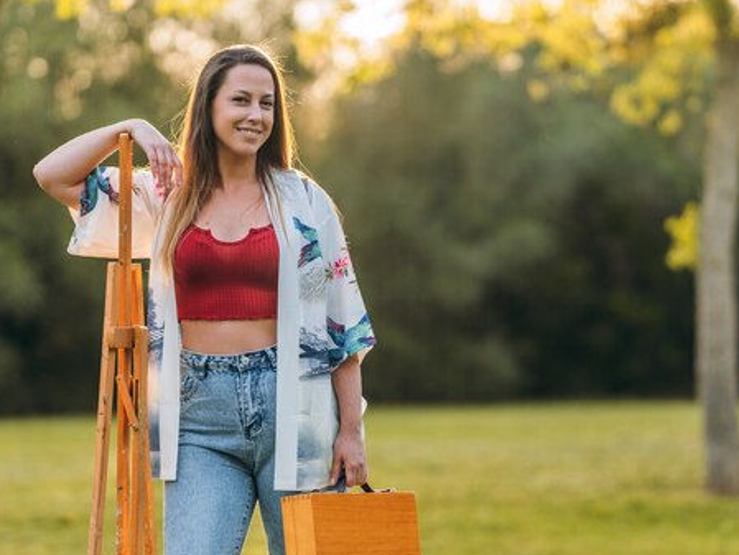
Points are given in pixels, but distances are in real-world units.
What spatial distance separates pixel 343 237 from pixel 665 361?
58.3m

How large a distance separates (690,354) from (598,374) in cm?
233

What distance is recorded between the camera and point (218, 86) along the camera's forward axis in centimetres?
713

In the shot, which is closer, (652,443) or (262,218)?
(262,218)

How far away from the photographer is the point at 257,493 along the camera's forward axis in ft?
23.4

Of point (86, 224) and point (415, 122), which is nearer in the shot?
point (86, 224)

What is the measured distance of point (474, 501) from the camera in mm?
24660

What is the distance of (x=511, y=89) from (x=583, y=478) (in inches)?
1260

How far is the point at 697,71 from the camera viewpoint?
29.7m

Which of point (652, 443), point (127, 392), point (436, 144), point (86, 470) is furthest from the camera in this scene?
point (436, 144)

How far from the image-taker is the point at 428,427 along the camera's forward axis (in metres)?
45.2

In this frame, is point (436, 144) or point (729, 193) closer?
point (729, 193)

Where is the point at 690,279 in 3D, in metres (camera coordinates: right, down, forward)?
(7.82, 0.04, 64.84)

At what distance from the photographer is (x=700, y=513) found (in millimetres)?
22241

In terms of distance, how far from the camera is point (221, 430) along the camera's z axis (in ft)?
22.9

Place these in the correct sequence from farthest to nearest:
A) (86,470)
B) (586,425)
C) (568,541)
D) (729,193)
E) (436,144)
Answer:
1. (436,144)
2. (586,425)
3. (86,470)
4. (729,193)
5. (568,541)

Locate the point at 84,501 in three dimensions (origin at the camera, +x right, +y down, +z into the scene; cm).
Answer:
(-269, 211, 2516)

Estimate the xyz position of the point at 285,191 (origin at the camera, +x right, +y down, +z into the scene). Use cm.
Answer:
(-23, -23, 718)

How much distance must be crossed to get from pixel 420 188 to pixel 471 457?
89.5ft

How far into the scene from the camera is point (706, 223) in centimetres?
2396

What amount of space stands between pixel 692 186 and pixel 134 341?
53.2 meters

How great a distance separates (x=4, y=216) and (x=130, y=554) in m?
45.4

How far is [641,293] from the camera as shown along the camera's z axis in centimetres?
6504
